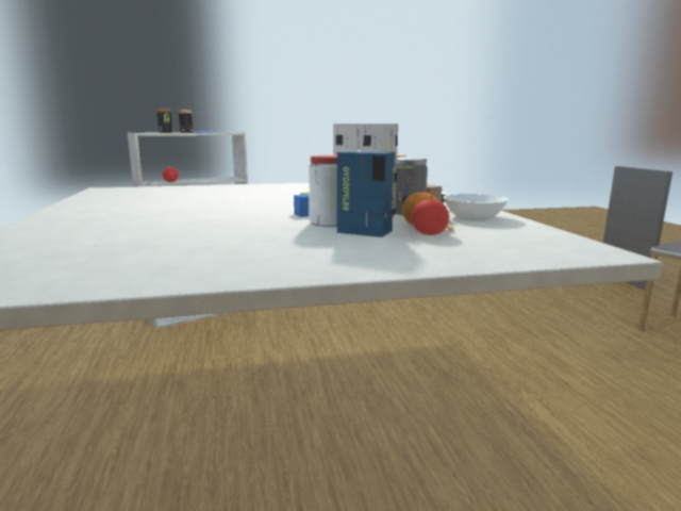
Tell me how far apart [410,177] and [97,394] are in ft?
5.309

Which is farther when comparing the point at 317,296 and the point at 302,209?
the point at 302,209

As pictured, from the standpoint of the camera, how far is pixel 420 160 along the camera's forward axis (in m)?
1.094

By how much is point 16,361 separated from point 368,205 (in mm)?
2121

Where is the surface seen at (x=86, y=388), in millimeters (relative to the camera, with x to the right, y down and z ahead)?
(-1066, 556, 1988)

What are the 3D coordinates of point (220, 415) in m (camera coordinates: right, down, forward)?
(-0.456, 0.610, 1.803)

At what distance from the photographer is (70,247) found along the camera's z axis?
825 millimetres

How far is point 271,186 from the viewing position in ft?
5.401

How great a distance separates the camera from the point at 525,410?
1.846 metres

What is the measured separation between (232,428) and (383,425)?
1.817ft

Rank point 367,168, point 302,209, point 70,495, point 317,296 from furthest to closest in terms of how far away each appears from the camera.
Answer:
point 70,495
point 302,209
point 367,168
point 317,296

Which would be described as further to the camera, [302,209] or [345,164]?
[302,209]

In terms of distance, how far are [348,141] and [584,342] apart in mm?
1941

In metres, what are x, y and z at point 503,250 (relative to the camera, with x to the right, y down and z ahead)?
(0.282, -0.008, 0.817)

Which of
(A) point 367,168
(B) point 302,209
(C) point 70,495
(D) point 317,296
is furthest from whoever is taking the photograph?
(C) point 70,495

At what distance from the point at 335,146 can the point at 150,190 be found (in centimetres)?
73.7

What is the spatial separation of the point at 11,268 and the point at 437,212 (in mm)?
705

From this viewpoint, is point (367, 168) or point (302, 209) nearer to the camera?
point (367, 168)

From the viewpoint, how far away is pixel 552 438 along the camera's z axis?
1683 mm

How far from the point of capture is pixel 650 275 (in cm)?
75.5

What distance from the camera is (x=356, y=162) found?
0.891 metres

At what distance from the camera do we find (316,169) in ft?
3.180

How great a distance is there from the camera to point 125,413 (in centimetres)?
181.4
